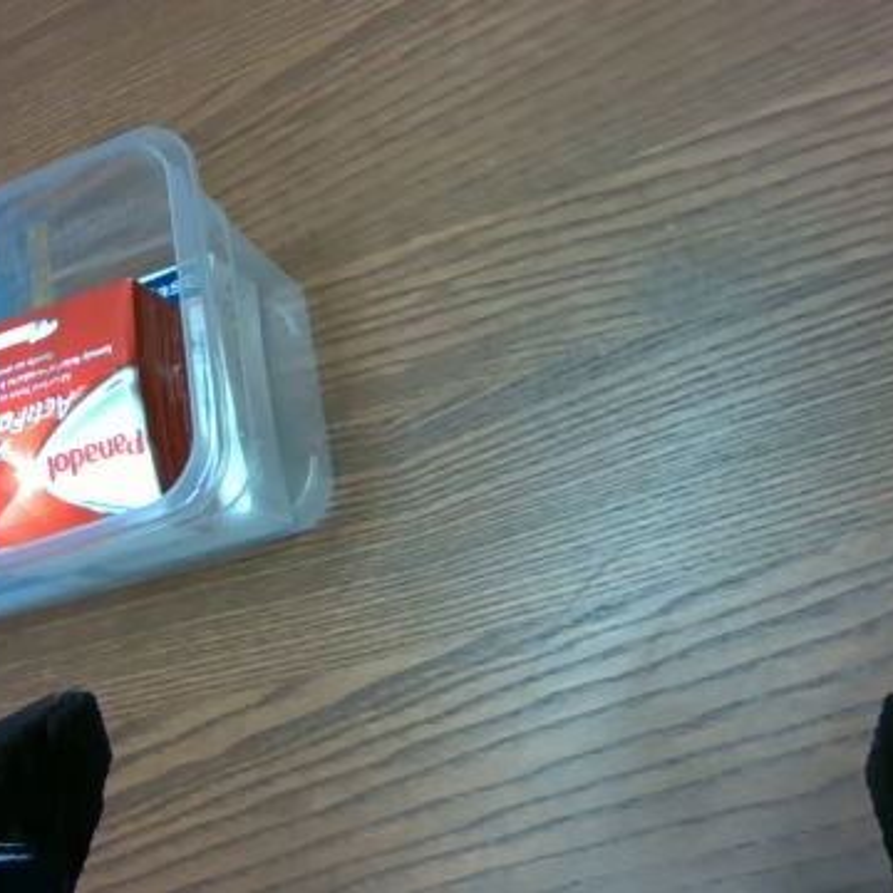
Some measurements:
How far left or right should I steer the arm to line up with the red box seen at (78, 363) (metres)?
0.136 metres left.
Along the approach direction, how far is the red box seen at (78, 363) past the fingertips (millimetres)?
184 millimetres.
